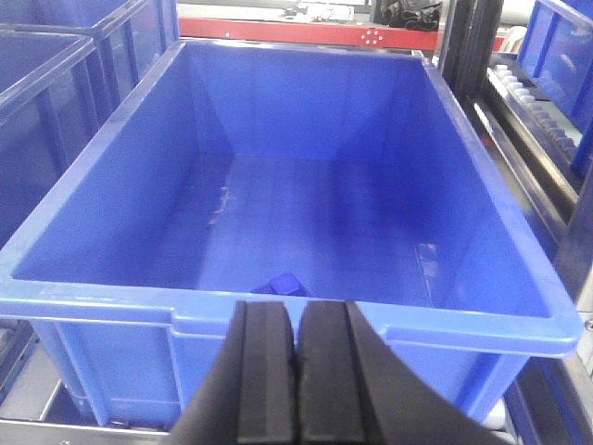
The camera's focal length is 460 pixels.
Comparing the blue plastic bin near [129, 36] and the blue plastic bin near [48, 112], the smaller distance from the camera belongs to the blue plastic bin near [48, 112].
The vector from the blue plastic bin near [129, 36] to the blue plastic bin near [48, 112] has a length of 0.290 m.
